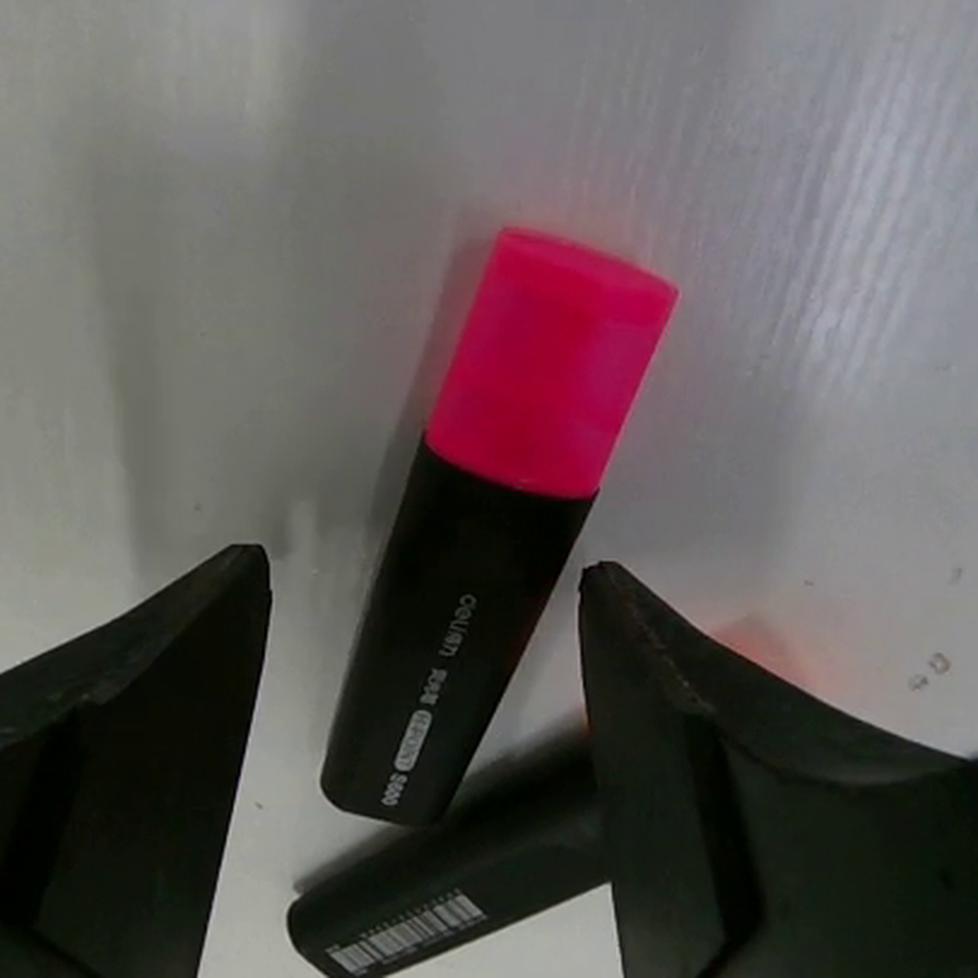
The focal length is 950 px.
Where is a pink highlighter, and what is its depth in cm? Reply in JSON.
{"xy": [567, 319], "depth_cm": 12.6}
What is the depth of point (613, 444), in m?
0.138
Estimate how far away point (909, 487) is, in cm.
15.3
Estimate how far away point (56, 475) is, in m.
0.149
